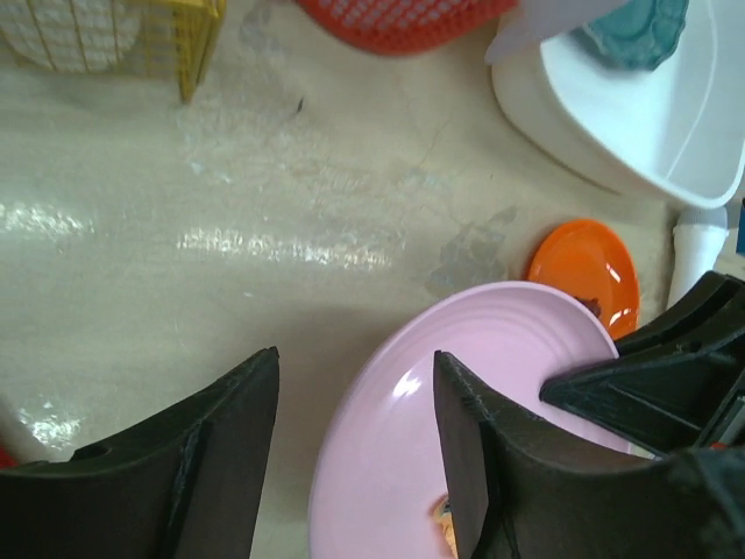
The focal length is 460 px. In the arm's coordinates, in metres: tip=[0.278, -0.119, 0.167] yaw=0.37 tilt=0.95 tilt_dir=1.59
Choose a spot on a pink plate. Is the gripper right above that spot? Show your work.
Pink plate: pixel (518, 332)
Going straight down, the gripper lands at: (253, 326)
Error right in the image ≈ 0.119 m
Error up in the image ≈ 0.001 m
Image right, in the arm's axes = (cos(yaw), sin(yaw)) = (cos(0.37), sin(0.37)) = (0.932, 0.362)
Image up, in the arm's axes = (-sin(yaw), cos(yaw)) = (-0.362, 0.932)
Move = error right · image right + error up · image up = 0.119 · (0.932, 0.362) + 0.001 · (-0.362, 0.932) = (0.111, 0.044) m
Target = tip + move = (0.278, -0.119) + (0.111, 0.044) = (0.389, -0.075) m
Length of the move = √(0.111² + 0.044²) = 0.119 m
Lined up (within 0.02 m)? 0.119 ≥ 0.02, so no
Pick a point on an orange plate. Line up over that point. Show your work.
Orange plate: pixel (583, 259)
Going straight down, the gripper lands at: (253, 326)
Error right in the image ≈ 0.301 m
Error up in the image ≈ 0.056 m
Image right, in the arm's axes = (cos(yaw), sin(yaw)) = (cos(0.37), sin(0.37)) = (0.932, 0.362)
Image up, in the arm's axes = (-sin(yaw), cos(yaw)) = (-0.362, 0.932)
Move = error right · image right + error up · image up = 0.301 · (0.932, 0.362) + 0.056 · (-0.362, 0.932) = (0.260, 0.161) m
Target = tip + move = (0.278, -0.119) + (0.260, 0.161) = (0.538, 0.042) m
Length of the move = √(0.260² + 0.161²) = 0.306 m
Lined up already (within 0.02 m)? 0.306 ≥ 0.02, so no
